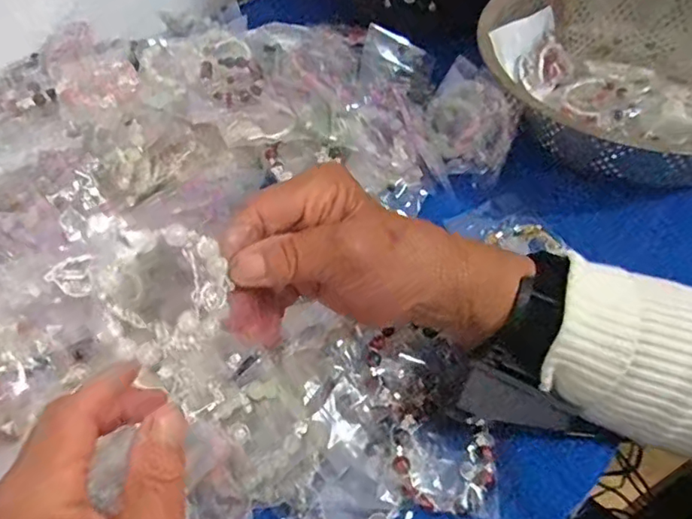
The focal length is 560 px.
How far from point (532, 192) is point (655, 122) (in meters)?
0.119

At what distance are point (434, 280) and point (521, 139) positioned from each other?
21.0 cm

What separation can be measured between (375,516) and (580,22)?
491 millimetres

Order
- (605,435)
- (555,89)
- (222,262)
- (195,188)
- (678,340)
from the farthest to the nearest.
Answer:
(555,89) > (195,188) > (605,435) > (678,340) > (222,262)

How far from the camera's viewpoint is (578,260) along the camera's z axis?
297mm

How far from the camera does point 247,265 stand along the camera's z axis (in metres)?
0.262

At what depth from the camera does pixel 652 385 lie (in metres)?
0.290

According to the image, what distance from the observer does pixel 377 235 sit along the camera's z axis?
0.875 ft

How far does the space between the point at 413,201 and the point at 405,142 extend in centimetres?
5.7

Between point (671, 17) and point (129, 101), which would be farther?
point (671, 17)

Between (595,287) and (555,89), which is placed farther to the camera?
(555,89)

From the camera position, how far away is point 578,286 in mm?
291

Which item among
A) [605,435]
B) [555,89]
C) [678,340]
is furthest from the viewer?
[555,89]

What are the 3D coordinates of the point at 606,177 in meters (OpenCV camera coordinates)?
(0.197, -0.062, 0.421)

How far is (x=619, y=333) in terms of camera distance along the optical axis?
0.951 ft

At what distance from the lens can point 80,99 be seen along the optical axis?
1.439 feet

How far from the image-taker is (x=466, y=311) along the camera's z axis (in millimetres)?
294

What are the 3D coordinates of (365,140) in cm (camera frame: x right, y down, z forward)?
(1.6, -9.4, 44.0)

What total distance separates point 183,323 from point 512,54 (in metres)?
0.385

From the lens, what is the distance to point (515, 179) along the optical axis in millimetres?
447

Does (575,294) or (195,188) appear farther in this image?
(195,188)

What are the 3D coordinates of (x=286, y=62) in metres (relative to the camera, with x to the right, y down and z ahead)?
(-0.053, -0.176, 0.499)

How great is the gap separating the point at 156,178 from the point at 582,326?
0.332 m
